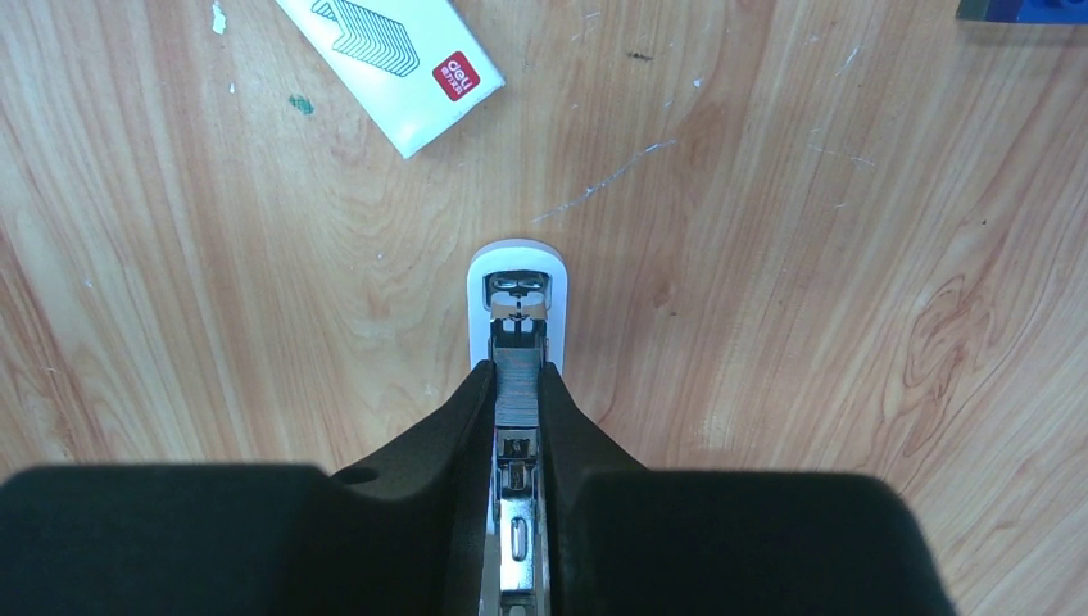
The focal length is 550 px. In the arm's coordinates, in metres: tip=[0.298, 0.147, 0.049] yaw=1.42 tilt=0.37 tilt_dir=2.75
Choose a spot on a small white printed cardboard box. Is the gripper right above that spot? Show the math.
Small white printed cardboard box: pixel (402, 51)
Going straight down, the gripper lands at: (515, 359)
Gap right in the image ~ -0.023 m
Gap up in the image ~ 0.079 m
Image right, in the arm's axes = (cos(yaw), sin(yaw)) = (cos(1.42), sin(1.42)) = (0.150, 0.989)
Image up, in the arm's axes = (-sin(yaw), cos(yaw)) = (-0.989, 0.150)
Move = gap right * image right + gap up * image up = -0.023 * (0.150, 0.989) + 0.079 * (-0.989, 0.150) = (-0.082, -0.011) m
Goal = tip + move = (0.298, 0.147) + (-0.082, -0.011) = (0.216, 0.136) m
Distance to move = sqrt((-0.082)**2 + (-0.011)**2) = 0.083 m
Lined up (within 0.02 m)? 0.083 >= 0.02, so no
